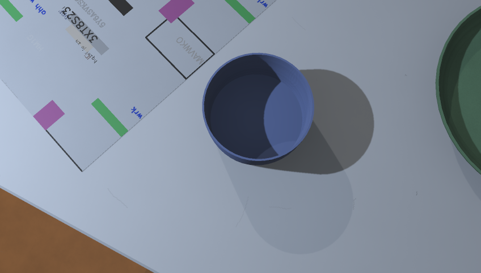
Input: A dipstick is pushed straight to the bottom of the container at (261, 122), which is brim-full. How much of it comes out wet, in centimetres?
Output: 3.2 cm
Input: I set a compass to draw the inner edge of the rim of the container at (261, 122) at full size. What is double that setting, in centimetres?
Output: 6.9 cm
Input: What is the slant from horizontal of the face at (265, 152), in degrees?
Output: 0 degrees
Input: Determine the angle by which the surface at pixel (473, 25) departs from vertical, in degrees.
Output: 51 degrees
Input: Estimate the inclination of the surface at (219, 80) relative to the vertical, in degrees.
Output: 3 degrees
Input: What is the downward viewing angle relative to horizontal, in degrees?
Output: 78 degrees
